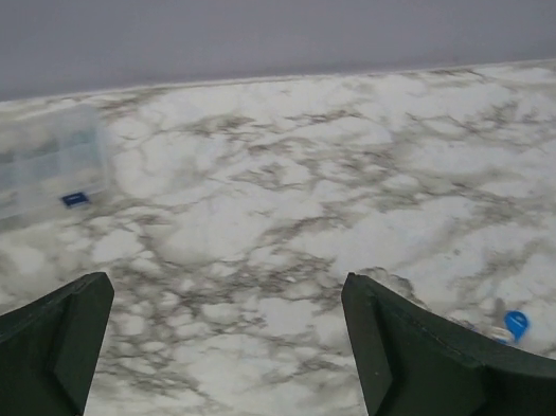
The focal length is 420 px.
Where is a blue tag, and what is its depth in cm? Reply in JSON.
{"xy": [515, 320], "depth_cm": 41.4}
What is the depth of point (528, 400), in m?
0.06
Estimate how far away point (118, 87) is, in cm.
60.4
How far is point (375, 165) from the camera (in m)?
0.52
